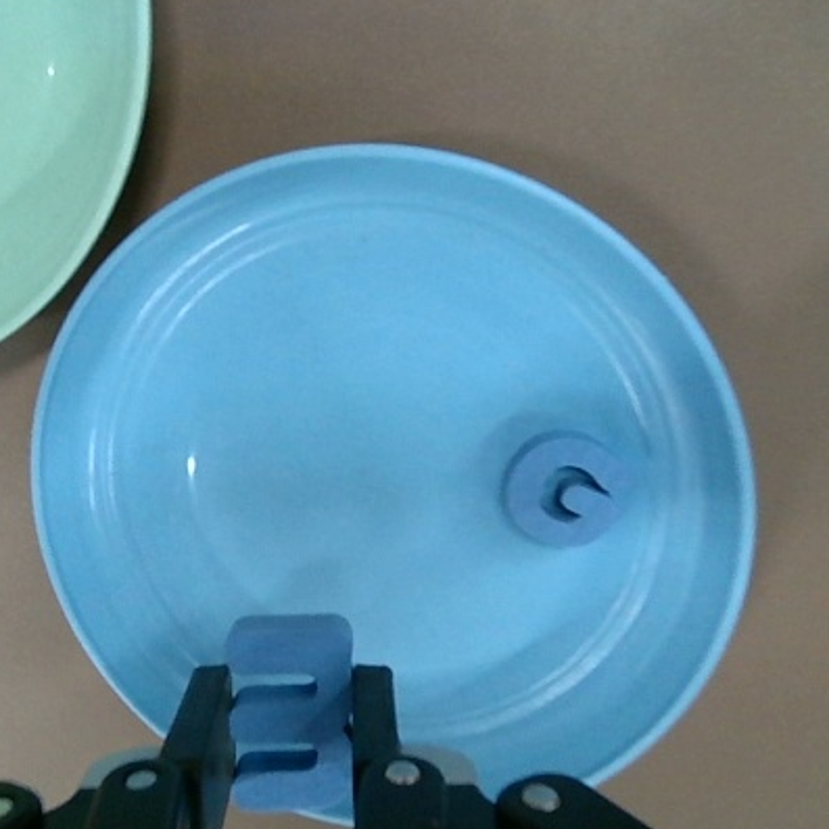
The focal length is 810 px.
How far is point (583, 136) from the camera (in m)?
0.210
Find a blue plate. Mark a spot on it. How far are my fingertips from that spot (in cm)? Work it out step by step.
Where the fingertips would meet: pixel (291, 707), depth ~ 16.4 cm
Blue plate: pixel (301, 383), depth ~ 23.9 cm
Forward = object depth - fingertip depth = 23.9 - 16.4 = 7.5 cm
Right of the fingertips ~ -0.2 cm
Down from the fingertips ~ -6.8 cm
Straight-line distance = sqrt(forward**2 + right**2 + down**2) = sqrt(7.5**2 + (-0.2)**2 + (-6.8)**2) = 10.1 cm
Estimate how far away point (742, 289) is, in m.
0.212
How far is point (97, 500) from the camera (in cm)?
24.9
